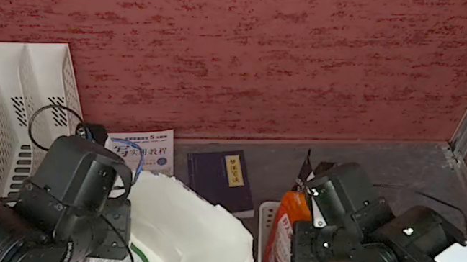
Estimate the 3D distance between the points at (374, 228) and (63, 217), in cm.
34.2
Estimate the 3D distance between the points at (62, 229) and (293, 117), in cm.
87.2
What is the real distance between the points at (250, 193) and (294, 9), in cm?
38.0
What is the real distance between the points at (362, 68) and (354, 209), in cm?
63.2
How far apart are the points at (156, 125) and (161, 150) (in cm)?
8.2
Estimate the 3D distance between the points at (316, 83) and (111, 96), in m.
0.455
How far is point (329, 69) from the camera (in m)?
1.114
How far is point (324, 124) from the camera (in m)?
1.233
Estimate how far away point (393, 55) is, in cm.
108.5
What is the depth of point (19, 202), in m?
0.464
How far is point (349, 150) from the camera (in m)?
1.229
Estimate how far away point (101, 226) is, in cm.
55.2
